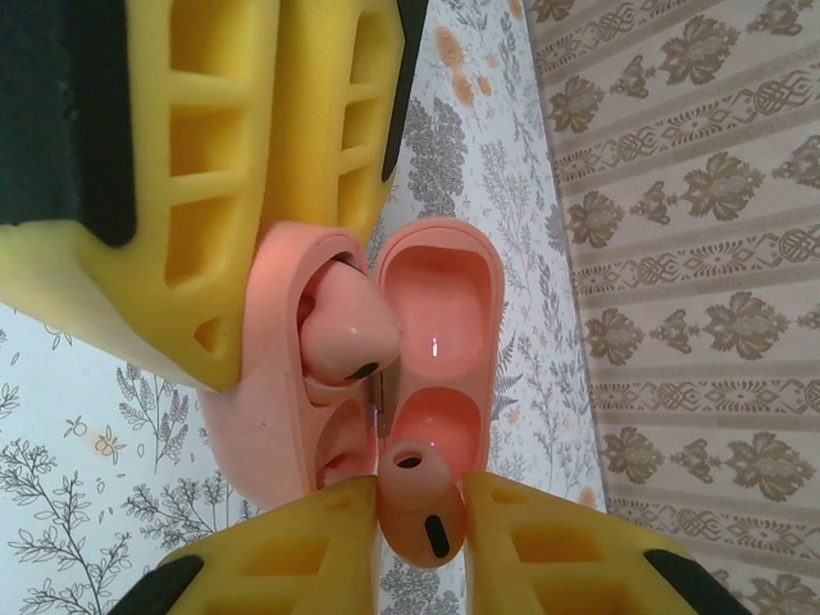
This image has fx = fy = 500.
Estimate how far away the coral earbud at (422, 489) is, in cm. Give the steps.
Real span ~ 2.1 cm
Edge pixels: (422, 443), (422, 566)
Span in the image = 566 - 443 = 123 px
Depth = focal length * real span / span in the image = 500 * 2.1 / 123 = 8.5 cm
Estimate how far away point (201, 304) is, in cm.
6.3
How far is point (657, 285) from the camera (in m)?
0.554
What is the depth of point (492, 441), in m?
0.454
